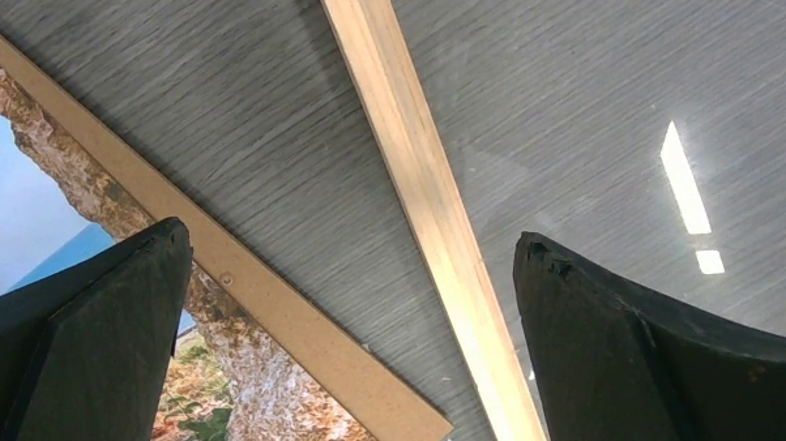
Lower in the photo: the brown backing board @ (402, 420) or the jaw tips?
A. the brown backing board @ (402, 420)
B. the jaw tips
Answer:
A. the brown backing board @ (402, 420)
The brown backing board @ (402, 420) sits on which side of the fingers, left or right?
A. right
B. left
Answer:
A. right
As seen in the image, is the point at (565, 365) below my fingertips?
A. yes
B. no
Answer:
A. yes
